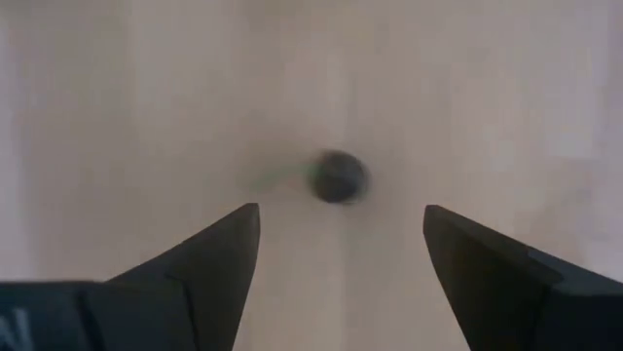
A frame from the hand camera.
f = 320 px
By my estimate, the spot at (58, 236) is 14 cm from the camera.
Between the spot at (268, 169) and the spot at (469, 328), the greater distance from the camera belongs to the spot at (268, 169).
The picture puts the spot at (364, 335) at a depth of 17 cm.
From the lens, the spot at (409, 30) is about 15 cm away.
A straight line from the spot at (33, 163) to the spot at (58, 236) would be 3 cm long.
